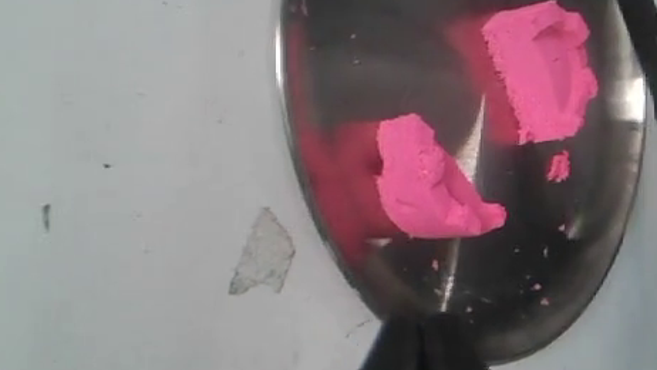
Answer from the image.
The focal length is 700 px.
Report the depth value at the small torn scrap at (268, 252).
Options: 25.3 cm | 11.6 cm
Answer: 25.3 cm
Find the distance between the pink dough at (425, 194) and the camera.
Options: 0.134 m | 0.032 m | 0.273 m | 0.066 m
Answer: 0.273 m
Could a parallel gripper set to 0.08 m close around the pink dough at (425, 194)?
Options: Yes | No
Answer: Yes
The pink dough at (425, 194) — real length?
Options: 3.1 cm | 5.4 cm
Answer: 5.4 cm
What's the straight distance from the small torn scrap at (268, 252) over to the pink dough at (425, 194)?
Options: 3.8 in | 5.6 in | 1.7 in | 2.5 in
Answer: 2.5 in
